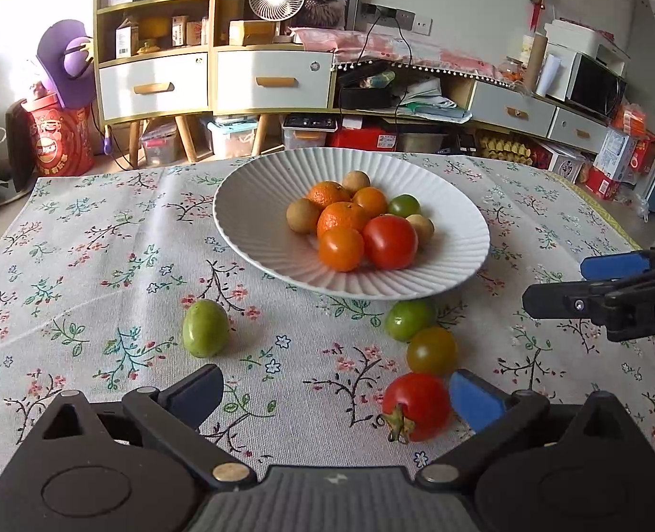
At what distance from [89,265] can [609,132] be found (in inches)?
82.15

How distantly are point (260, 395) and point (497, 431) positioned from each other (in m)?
0.135

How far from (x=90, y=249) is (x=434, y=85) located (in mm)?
1251

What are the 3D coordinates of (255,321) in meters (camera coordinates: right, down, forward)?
(-0.045, 0.035, 0.218)

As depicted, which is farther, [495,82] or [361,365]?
[495,82]

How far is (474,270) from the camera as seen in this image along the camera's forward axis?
8.20 inches

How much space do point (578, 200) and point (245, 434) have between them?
0.534 m

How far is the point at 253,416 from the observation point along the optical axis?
169mm

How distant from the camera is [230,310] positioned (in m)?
0.224

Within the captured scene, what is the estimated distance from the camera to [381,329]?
8.77 inches

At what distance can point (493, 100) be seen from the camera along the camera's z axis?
3.769 ft

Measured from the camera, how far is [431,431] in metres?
0.152

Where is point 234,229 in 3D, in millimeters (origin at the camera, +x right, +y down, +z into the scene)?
(-61, -24, 225)

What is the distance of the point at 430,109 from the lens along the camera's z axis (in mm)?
1119

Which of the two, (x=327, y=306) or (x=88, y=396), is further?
(x=327, y=306)

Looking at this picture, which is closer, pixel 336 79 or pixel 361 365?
pixel 361 365

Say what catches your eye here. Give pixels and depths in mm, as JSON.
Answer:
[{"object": "red tomato", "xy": [416, 406], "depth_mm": 153}, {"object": "green tomato", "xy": [410, 320], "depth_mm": 205}, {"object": "olive tomato", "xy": [432, 351], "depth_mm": 186}, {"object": "white ribbed plate", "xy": [262, 228], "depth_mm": 251}, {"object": "green fruit", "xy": [205, 327], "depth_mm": 186}]

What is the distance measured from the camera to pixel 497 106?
1.169 meters
